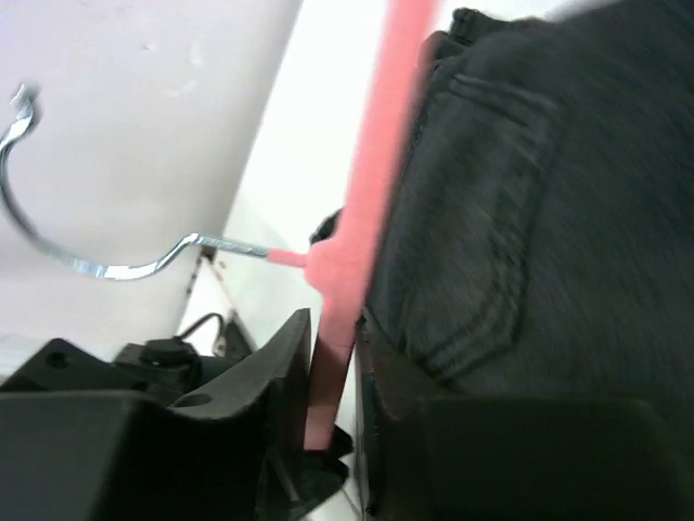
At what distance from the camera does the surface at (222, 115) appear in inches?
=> 26.1 inches
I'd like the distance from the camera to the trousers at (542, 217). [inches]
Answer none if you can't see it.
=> 8.7 inches
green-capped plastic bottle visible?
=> no
